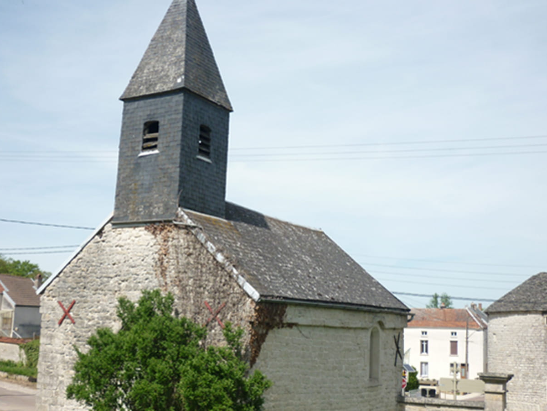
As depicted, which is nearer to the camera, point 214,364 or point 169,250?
point 214,364

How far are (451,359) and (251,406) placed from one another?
44621 millimetres

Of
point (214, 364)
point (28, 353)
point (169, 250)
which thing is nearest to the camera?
point (214, 364)

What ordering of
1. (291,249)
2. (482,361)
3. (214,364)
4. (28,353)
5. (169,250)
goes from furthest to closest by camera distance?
(482,361), (28,353), (291,249), (169,250), (214,364)

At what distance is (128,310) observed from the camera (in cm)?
1397

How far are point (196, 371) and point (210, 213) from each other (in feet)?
16.8

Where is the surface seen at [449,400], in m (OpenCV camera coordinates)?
(5.55, 6.15, 18.81)

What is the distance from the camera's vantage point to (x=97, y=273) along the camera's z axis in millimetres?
15923

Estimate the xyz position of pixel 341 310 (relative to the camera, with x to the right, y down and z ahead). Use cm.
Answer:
(188, 292, 1648)

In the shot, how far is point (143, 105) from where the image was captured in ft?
54.5

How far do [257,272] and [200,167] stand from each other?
3.65m

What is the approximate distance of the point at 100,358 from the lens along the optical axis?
13.3m

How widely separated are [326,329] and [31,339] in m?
28.3

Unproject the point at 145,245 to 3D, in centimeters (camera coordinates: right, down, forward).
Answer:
(-337, 104, 1545)

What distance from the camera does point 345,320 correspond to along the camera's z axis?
16.7m

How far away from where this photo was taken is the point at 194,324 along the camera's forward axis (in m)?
13.5

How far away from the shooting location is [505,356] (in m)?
28.9

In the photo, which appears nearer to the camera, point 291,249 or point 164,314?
point 164,314

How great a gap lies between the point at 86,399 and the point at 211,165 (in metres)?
6.99

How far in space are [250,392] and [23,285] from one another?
1675 inches

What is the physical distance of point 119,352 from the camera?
1315 cm

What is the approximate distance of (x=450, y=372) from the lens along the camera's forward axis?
172ft
